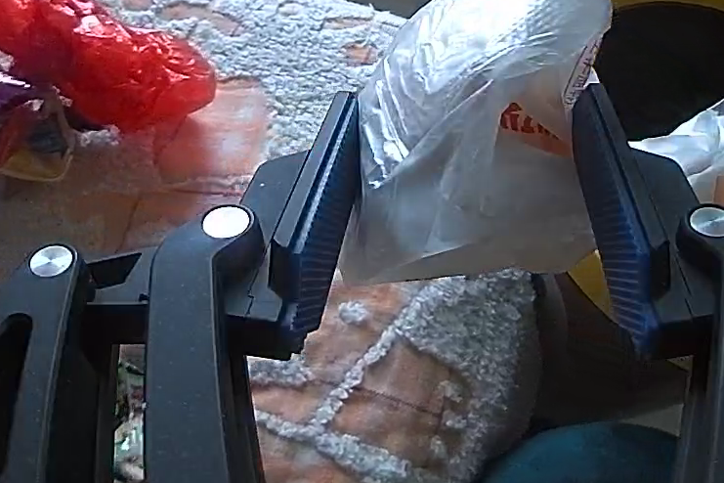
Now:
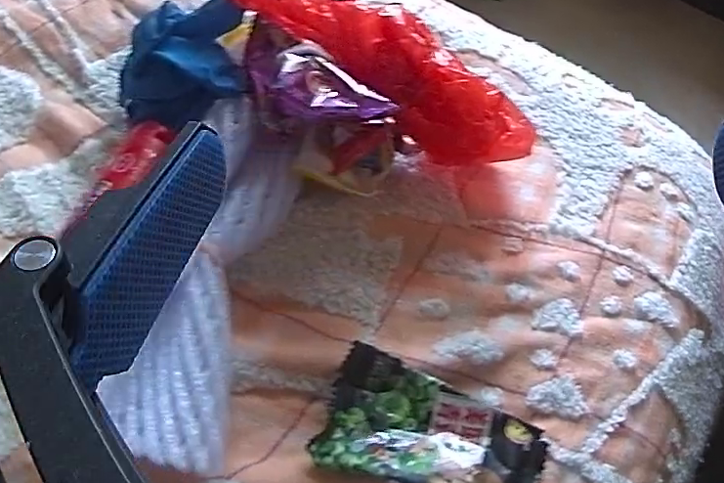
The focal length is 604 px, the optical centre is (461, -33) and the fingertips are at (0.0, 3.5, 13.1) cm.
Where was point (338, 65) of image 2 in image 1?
out of view
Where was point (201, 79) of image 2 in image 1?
out of view
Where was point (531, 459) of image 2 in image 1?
[243, 437]
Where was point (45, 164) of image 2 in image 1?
out of view
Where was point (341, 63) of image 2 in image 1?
out of view
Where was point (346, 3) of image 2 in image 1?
out of view
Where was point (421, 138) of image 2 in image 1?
[86, 111]
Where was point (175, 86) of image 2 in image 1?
out of view
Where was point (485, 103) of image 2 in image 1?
[131, 62]
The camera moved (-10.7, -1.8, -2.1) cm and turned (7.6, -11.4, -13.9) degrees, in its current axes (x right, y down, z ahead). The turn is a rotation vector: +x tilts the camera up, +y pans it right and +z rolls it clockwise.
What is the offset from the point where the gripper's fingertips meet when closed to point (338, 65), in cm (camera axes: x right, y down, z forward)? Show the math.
In image 1: out of view, so can't triangulate
Depth ≈ 24.4 cm
Right of the camera ≈ -5.1 cm
Down from the camera ≈ 4.1 cm
From the fingertips = (right, down, depth) − fingertips = (-5.1, 4.1, 24.4) − (0.0, 3.5, 13.1) = (-5.1, 0.6, 11.3) cm
Between the fingers? no
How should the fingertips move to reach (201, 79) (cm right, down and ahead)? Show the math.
In image 1: out of view, so can't triangulate
Depth ≈ 22.5 cm
Right of the camera ≈ -10.5 cm
Down from the camera ≈ 4.5 cm
From the fingertips = (right, down, depth) − fingertips = (-10.5, 4.5, 22.5) − (0.0, 3.5, 13.1) = (-10.5, 1.0, 9.4) cm
Between the fingers? no
